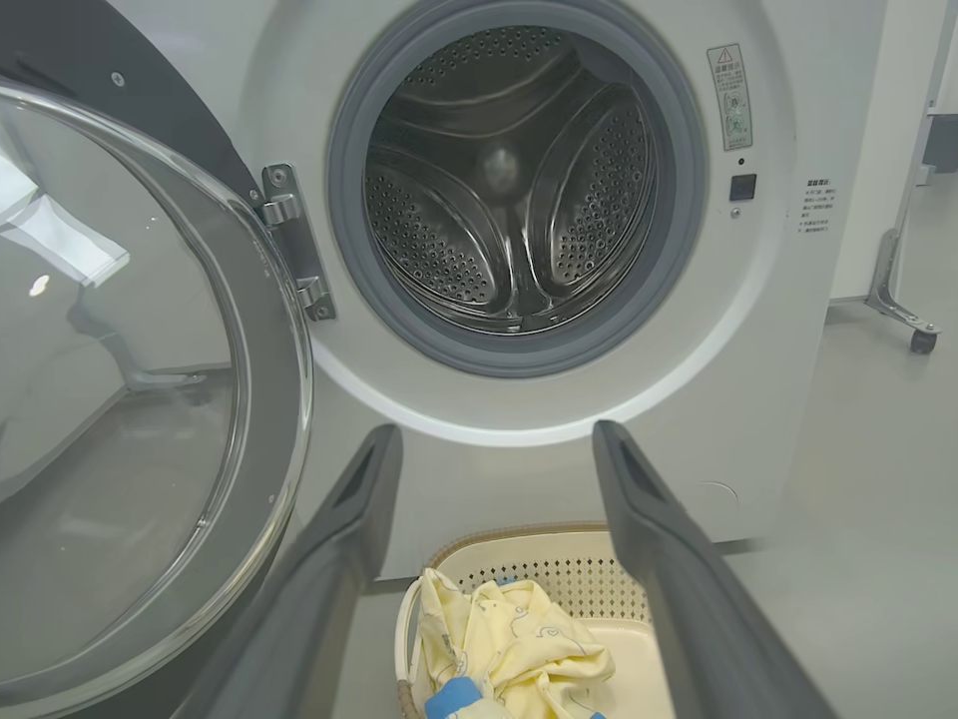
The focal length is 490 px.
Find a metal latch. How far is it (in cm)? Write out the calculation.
Location: (281, 211)
Edge pixels: (269, 167), (315, 320)
Span in the image = sqrt((315 - 269)**2 + (320 - 167)**2) = 160 px
True span ~ 13.6 cm
Distance = focal length * true span / span in the image = 490 * 13.6 / 160 = 41.6 cm
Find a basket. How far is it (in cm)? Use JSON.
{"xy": [561, 557], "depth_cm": 53.1}
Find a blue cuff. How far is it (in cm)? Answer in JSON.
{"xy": [454, 690], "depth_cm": 39.9}
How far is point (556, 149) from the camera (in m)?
0.716
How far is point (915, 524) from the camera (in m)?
0.635
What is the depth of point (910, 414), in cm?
83.3
